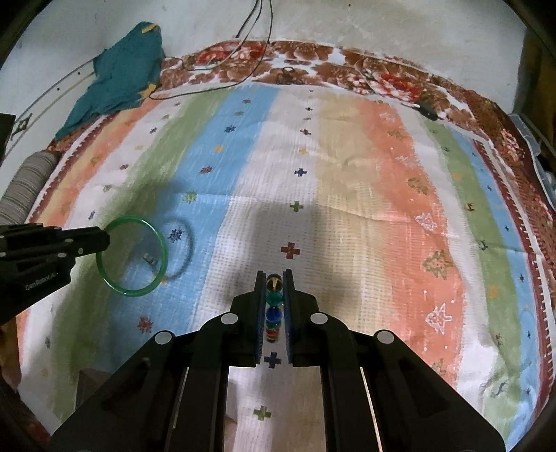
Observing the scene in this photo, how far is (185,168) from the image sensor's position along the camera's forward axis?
0.308m

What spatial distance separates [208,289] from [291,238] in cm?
10.5

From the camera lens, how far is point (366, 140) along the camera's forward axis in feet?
1.116

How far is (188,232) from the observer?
0.800ft

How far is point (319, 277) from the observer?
21.0 cm

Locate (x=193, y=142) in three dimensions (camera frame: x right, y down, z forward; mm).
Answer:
(-152, -153, 345)

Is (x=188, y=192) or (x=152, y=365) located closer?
(x=152, y=365)

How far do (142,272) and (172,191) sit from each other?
12.6 centimetres

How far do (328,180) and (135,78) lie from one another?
2.553 ft

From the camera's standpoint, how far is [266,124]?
364 millimetres

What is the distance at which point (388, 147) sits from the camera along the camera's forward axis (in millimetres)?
333

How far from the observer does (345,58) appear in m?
0.527

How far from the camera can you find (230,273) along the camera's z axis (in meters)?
0.216

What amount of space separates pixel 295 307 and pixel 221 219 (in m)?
0.189

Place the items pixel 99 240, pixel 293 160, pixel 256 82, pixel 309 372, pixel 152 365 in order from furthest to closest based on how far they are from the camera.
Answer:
pixel 256 82 > pixel 293 160 > pixel 309 372 > pixel 99 240 > pixel 152 365

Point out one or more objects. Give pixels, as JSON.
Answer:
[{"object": "multicoloured bead bracelet", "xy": [274, 313]}, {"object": "small silver ring", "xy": [150, 258]}]

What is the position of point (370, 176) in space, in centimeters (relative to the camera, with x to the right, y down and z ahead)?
(13.7, -7.5, 28.9)

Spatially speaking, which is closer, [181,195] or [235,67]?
[181,195]
